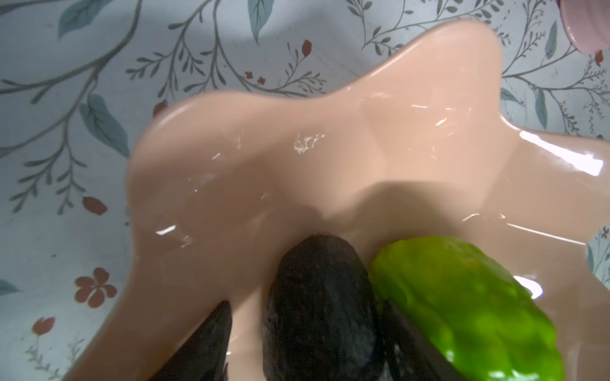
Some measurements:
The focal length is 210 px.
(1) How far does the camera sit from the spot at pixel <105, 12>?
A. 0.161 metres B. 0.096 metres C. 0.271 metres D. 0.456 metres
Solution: B
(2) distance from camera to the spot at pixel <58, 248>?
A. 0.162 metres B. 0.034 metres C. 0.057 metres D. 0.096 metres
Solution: D
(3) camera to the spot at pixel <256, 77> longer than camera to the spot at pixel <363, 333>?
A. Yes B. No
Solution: A
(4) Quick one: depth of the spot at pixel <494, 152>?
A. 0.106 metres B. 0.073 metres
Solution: A
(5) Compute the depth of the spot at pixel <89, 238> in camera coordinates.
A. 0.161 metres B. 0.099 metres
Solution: B
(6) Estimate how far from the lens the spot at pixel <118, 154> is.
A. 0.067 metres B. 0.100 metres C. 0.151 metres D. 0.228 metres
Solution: B
